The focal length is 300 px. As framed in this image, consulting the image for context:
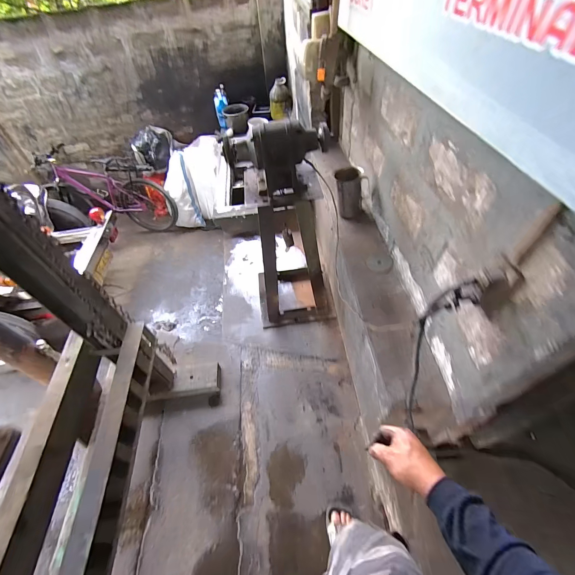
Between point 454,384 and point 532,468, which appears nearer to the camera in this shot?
point 454,384

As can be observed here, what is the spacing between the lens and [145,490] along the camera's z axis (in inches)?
48.25

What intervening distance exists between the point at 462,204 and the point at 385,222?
20.42 inches

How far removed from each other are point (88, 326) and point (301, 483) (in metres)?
1.01

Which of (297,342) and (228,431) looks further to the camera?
(297,342)

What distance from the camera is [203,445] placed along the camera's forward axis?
1329 mm

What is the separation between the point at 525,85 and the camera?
448 millimetres

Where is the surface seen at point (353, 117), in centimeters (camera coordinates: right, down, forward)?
(33.3, -85.2, 148.8)

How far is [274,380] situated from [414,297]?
783 mm

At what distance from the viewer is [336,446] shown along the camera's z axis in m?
1.26

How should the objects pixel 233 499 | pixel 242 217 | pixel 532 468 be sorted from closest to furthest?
pixel 532 468 < pixel 233 499 < pixel 242 217

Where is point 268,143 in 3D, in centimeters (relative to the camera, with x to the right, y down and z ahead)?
(-6.7, -51.1, 105.0)

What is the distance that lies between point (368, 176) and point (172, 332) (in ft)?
6.84

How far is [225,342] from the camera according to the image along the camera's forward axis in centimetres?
163.5

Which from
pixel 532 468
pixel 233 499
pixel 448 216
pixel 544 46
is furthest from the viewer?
pixel 233 499

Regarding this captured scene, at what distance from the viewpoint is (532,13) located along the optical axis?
1.397 feet

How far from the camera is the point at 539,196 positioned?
1.609ft

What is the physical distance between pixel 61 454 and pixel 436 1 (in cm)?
153.7

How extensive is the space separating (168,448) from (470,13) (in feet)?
5.57

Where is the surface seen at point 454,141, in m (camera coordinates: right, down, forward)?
(0.398, -0.347, 0.704)

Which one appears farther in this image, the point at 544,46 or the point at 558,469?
the point at 558,469

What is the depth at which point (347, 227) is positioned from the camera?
1323 mm

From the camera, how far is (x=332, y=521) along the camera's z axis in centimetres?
109.1
